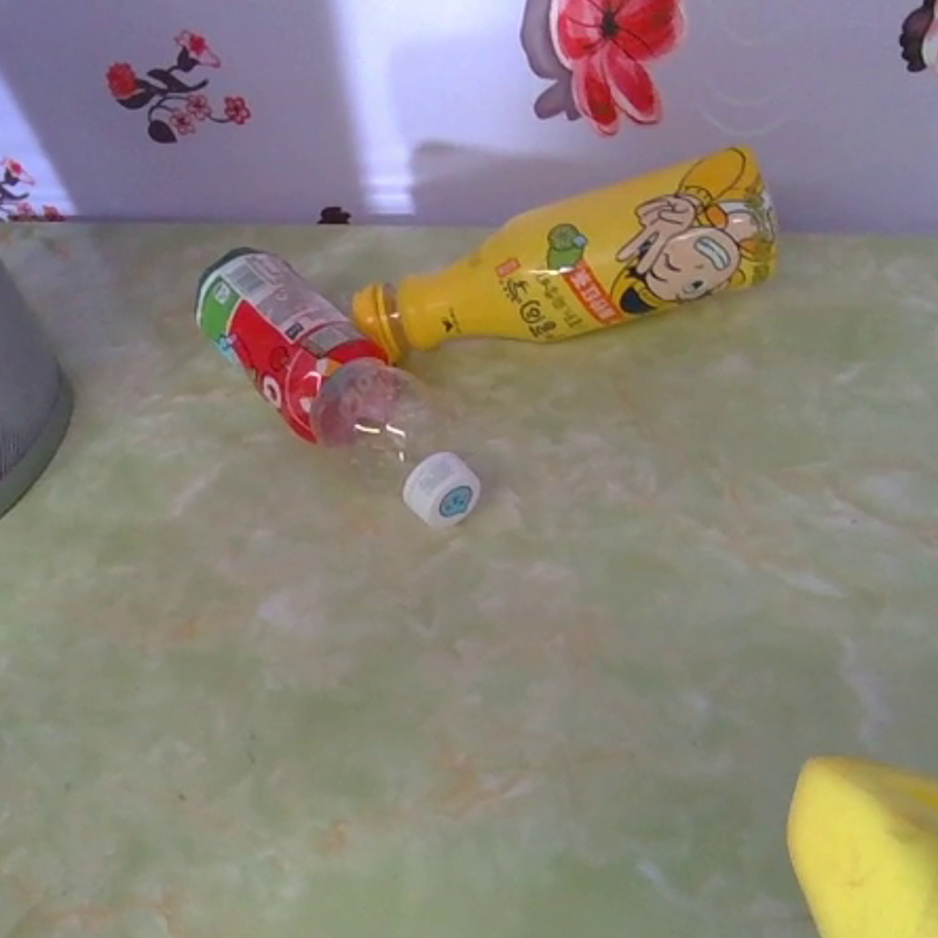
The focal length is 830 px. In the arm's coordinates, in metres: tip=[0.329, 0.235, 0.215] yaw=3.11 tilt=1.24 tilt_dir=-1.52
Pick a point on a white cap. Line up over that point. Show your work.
White cap: at (438, 486)
Where the gripper would land: below the image
Offset right in the image ≈ -0.008 m
Offset up in the image ≈ 0.208 m
Image right, in the arm's axes = (cos(yaw), sin(yaw)) = (cos(3.11), sin(3.11)) = (-1.000, 0.032)
Image up, in the arm's axes = (-sin(yaw), cos(yaw)) = (-0.032, -1.000)
Move = offset right × image right + offset up × image up = -0.008 × (-1.000, 0.032) + 0.208 × (-0.032, -1.000) = (0.001, -0.208) m
Target = tip + move = (0.329, 0.235) + (0.001, -0.208) = (0.330, 0.027) m
Length of the move = √(0.001² + (-0.208)²) = 0.208 m
Already lined up (within 0.02 m)? 0.208 ≥ 0.02, so no
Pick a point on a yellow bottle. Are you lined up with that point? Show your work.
Yellow bottle: at (613, 254)
Where the gripper would land: below the image
Offset right in the image ≈ 0.090 m
Offset up in the image ≈ 0.313 m
Image right, in the arm's axes = (cos(yaw), sin(yaw)) = (cos(3.11), sin(3.11)) = (-1.000, 0.032)
Image up, in the arm's axes = (-sin(yaw), cos(yaw)) = (-0.032, -1.000)
Move = offset right × image right + offset up × image up = 0.090 × (-1.000, 0.032) + 0.313 × (-0.032, -1.000) = (-0.100, -0.310) m
Target = tip + move = (0.329, 0.235) + (-0.100, -0.310) = (0.229, -0.075) m
Length of the move = √((-0.100)² + (-0.310)²) = 0.326 m
Lined up (within 0.02 m)? 0.326 ≥ 0.02, so no
